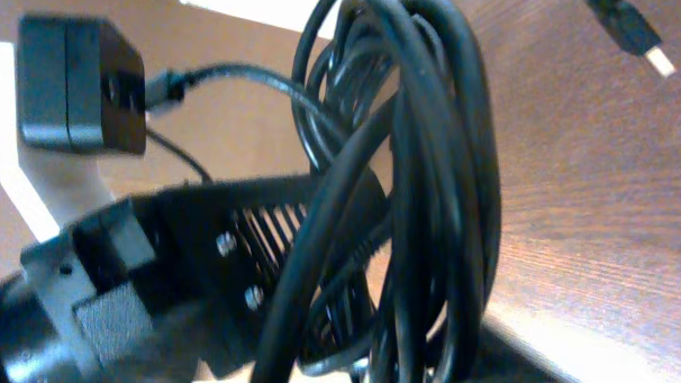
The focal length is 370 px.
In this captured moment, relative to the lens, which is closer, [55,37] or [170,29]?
[55,37]

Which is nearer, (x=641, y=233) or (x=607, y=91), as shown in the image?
(x=641, y=233)

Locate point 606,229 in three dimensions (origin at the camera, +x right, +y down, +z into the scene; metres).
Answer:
(0.149, 0.021, 0.207)

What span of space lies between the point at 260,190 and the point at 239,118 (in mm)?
732

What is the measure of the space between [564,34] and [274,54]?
0.706m

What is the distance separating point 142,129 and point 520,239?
251 millimetres

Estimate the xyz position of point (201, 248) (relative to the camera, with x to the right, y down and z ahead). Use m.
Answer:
(-0.044, 0.018, 0.114)

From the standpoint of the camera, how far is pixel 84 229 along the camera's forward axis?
0.298 feet

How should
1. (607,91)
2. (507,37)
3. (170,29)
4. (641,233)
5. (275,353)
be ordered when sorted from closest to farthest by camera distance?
(275,353)
(641,233)
(607,91)
(507,37)
(170,29)

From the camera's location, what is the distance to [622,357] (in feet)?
0.630

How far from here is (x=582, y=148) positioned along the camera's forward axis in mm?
228

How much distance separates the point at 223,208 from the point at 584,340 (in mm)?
217

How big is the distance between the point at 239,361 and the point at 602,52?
259mm

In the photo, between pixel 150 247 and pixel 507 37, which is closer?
pixel 150 247

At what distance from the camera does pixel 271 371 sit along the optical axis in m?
0.059

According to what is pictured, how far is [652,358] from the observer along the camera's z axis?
17.9 centimetres

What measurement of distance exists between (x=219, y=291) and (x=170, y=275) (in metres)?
0.015

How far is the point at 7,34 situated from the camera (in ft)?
2.304

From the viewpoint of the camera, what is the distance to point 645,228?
18.9cm

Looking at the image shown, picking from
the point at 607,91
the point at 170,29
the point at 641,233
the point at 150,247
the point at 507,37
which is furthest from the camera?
the point at 170,29

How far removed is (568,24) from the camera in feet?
0.816

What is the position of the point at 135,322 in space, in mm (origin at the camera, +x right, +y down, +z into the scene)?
(-53, 34, 93)

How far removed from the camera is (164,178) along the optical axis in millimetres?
737
